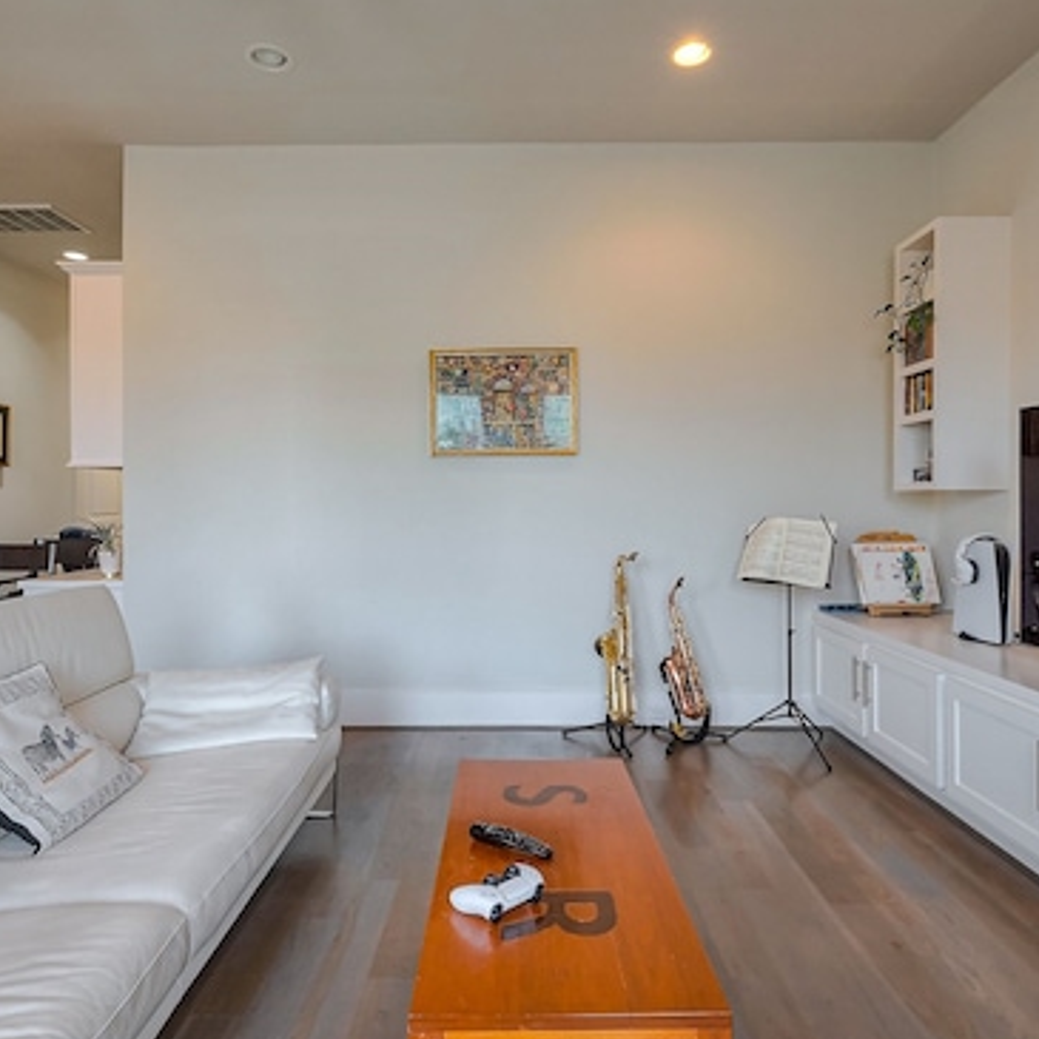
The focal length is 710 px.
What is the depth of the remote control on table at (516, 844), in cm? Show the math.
Endpoints: (469, 826), (553, 854)
Physical size ~ 19.1 cm
Size in the image = sqrt((553 - 469)**2 + (854 - 826)**2) = 89 px
Distance = focal length * physical size / size in the image = 710 * 19.1 / 89 = 152.4 cm
